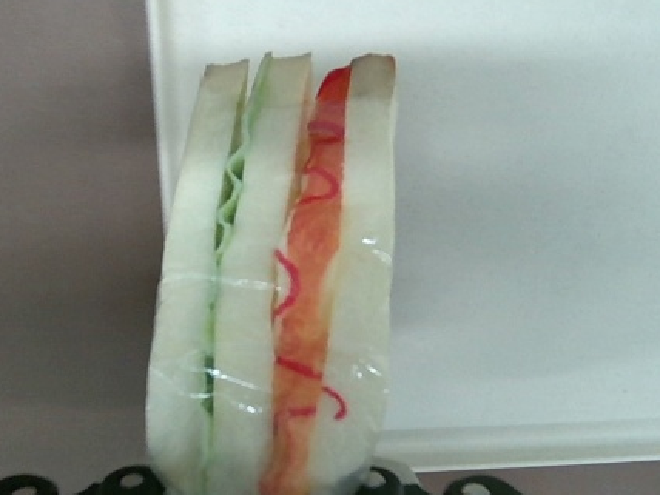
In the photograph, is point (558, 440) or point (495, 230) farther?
point (558, 440)

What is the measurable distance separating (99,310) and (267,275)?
17.4 centimetres

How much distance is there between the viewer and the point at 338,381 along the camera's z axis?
0.382ft

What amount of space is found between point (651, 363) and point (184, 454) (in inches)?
10.99

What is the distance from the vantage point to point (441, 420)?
315 mm

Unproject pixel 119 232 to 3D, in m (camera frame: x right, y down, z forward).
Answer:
(-0.092, -0.007, 0.258)

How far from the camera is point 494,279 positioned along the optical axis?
28.5cm

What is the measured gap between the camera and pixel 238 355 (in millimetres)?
120

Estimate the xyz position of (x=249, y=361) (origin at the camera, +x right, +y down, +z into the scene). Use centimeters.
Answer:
(-1.6, 2.3, 11.9)

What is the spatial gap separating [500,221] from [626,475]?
0.186 meters

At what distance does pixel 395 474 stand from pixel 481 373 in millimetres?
198

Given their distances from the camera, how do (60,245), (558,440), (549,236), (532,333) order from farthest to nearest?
(558,440), (532,333), (549,236), (60,245)

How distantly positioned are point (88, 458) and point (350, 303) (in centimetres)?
24.4

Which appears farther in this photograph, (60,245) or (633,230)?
(633,230)

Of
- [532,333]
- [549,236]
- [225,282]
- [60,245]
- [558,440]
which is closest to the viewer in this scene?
[225,282]

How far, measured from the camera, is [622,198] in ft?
0.901

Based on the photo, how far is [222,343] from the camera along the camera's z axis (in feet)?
0.401

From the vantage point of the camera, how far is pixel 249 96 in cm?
15.7

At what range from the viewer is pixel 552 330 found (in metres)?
0.300

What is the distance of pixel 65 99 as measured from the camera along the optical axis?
234 millimetres

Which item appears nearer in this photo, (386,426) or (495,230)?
(495,230)

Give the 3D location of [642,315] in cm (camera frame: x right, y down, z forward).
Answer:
(15.6, 3.4, 30.2)

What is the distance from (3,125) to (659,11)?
0.269 meters
